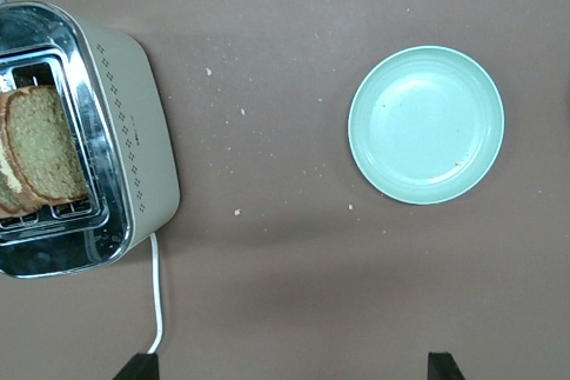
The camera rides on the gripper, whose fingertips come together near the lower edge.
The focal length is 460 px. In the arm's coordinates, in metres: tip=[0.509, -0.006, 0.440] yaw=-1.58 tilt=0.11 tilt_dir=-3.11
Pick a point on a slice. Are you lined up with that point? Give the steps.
Slice: at (33, 152)
Where the gripper would land: (313, 169)
Error right in the picture: about -0.236 m
Error up in the picture: about 0.053 m
Picture right, in the arm's axes = (cos(yaw), sin(yaw)) = (cos(-1.58), sin(-1.58)) = (-0.009, -1.000)
Picture up, in the arm's axes = (-sin(yaw), cos(yaw)) = (1.000, -0.009)
Move = error right * picture right + error up * picture up = -0.236 * (-0.009, -1.000) + 0.053 * (1.000, -0.009) = (0.055, 0.236) m
Goal = tip + move = (0.509, -0.006) + (0.055, 0.236) = (0.564, 0.230) m
Length of the move = sqrt(0.055^2 + 0.236^2) = 0.242 m
Lined up (within 0.02 m)? 0.242 >= 0.02, so no
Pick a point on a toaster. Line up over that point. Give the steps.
Toaster: at (2, 46)
Where the gripper would land: (313, 169)
Error right in the picture: about -0.264 m
Error up in the picture: about 0.144 m
Picture right, in the arm's axes = (cos(yaw), sin(yaw)) = (cos(-1.58), sin(-1.58)) = (-0.009, -1.000)
Picture up, in the arm's axes = (-sin(yaw), cos(yaw)) = (1.000, -0.009)
Move = error right * picture right + error up * picture up = -0.264 * (-0.009, -1.000) + 0.144 * (1.000, -0.009) = (0.146, 0.263) m
Goal = tip + move = (0.509, -0.006) + (0.146, 0.263) = (0.655, 0.257) m
Length of the move = sqrt(0.146^2 + 0.263^2) = 0.301 m
Lined up already (within 0.02 m)? 0.301 >= 0.02, so no
